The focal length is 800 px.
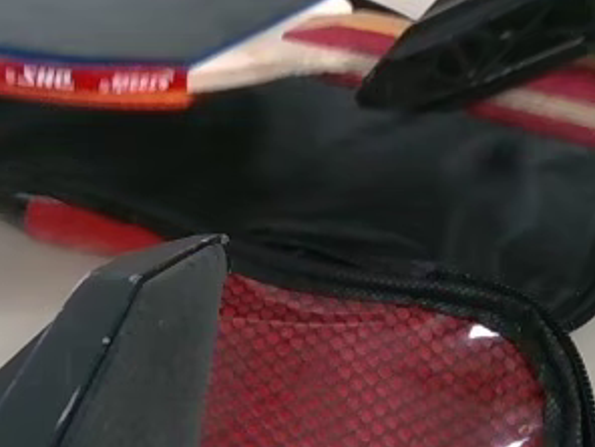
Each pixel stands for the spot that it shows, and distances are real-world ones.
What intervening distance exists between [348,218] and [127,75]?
0.274ft

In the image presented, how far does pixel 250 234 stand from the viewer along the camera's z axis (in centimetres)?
25.3

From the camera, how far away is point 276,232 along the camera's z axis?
25.3 cm

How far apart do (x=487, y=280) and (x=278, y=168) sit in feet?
0.295

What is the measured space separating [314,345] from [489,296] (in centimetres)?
4.9

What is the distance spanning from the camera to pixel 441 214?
254 millimetres

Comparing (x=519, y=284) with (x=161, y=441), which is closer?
(x=161, y=441)

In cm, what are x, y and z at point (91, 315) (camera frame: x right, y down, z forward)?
(-1.8, 0.8, 7.6)

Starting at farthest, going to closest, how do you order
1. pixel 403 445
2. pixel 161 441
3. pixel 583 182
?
1. pixel 583 182
2. pixel 403 445
3. pixel 161 441

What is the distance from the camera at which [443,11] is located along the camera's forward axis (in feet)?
0.690

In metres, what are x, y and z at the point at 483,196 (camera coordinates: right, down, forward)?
(0.062, -0.009, 0.259)

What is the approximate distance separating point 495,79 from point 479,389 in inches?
3.19

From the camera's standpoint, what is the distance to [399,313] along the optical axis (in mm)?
215

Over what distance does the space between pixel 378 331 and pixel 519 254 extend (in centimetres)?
5.6

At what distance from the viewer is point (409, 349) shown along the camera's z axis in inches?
8.18

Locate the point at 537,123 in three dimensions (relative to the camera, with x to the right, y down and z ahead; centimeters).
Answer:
(6.8, -2.8, 21.7)

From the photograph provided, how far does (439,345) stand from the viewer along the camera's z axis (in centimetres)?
20.7

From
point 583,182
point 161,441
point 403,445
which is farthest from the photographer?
point 583,182

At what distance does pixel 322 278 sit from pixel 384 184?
2.23 inches

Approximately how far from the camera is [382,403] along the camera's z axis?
199 millimetres

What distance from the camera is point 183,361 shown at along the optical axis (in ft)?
0.293

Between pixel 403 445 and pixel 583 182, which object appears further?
pixel 583 182

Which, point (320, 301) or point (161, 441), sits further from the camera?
point (320, 301)
